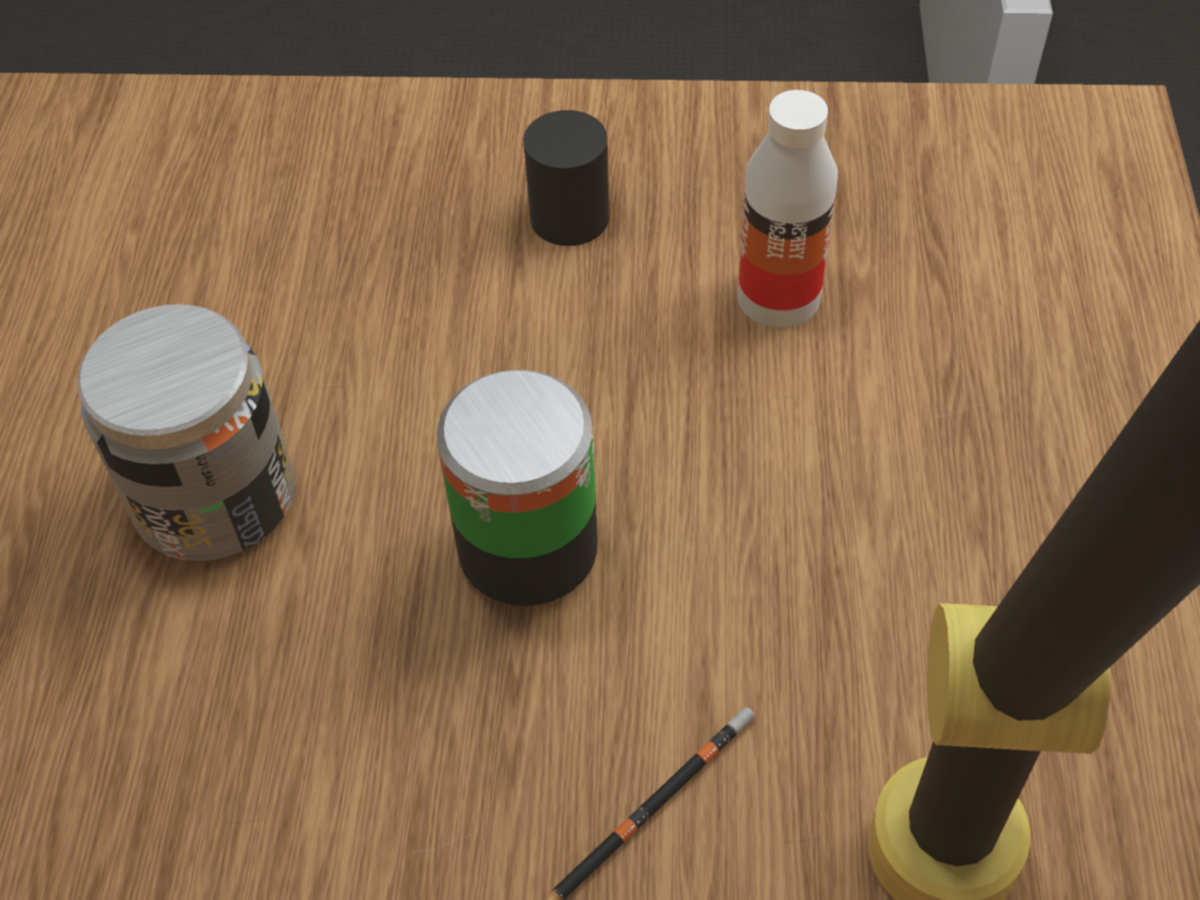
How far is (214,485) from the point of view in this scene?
0.756 m

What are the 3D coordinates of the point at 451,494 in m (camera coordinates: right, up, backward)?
(-0.071, -0.021, -0.732)

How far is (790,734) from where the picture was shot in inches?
29.27

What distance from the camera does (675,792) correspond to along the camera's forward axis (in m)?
0.723

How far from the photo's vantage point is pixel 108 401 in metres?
0.730

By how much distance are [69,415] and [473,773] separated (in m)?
0.328

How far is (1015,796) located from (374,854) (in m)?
0.293

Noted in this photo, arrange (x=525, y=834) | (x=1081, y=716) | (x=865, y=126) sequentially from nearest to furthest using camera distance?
(x=1081, y=716) → (x=525, y=834) → (x=865, y=126)

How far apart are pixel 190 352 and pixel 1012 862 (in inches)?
17.75

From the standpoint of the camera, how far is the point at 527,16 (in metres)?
2.514

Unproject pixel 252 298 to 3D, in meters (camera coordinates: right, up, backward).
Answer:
(-0.209, 0.091, -0.920)

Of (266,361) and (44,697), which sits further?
(266,361)

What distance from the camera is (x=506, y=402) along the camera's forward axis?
0.729 m

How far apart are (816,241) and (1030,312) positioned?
0.148 meters

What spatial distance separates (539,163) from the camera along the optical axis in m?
0.890

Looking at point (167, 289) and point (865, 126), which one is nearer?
point (167, 289)

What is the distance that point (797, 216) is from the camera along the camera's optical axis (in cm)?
82.3
